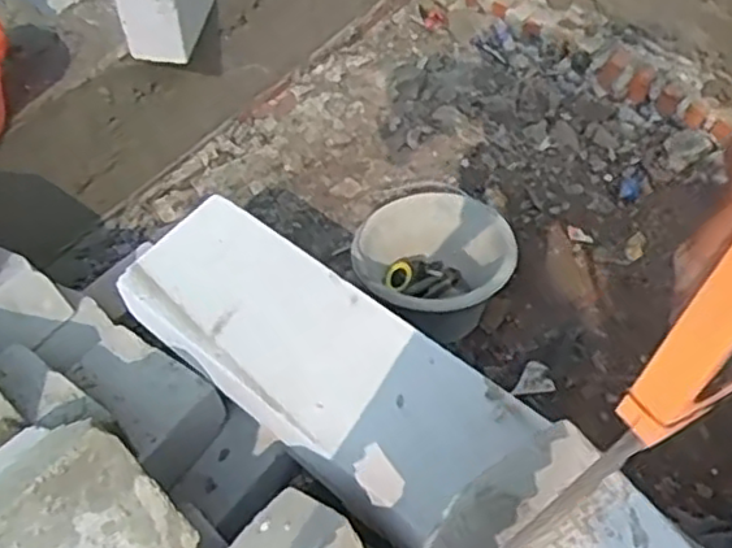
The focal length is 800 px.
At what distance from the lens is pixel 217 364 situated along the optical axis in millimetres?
996

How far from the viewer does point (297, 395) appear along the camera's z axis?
95.3 cm

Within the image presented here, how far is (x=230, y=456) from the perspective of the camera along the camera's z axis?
110.8 cm

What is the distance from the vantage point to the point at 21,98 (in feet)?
4.024

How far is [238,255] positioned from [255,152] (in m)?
0.573

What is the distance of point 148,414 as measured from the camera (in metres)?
1.040

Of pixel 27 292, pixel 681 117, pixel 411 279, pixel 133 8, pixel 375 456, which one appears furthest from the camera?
pixel 681 117

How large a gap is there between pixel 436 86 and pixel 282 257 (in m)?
0.843

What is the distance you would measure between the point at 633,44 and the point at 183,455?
1.306m

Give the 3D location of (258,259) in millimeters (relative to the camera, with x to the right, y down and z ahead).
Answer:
(-144, -20, 1065)

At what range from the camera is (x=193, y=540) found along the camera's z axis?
790 mm

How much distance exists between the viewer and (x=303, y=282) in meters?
1.048

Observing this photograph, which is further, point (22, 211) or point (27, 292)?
point (22, 211)

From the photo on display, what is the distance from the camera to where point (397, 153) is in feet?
5.334

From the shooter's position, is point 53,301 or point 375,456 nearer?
point 375,456

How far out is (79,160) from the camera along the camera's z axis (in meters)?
1.331

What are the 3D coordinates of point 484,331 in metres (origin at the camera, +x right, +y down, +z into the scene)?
(0.197, 0.096, 1.344)

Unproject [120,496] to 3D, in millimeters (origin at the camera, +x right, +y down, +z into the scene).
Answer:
(-232, 210, 751)

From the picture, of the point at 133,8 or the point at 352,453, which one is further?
the point at 133,8

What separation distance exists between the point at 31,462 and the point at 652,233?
116.4 centimetres

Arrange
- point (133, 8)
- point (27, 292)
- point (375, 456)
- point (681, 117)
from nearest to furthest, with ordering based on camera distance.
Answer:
point (375, 456)
point (27, 292)
point (133, 8)
point (681, 117)

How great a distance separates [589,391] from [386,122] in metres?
0.724

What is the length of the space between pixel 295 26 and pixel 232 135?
26.4 centimetres
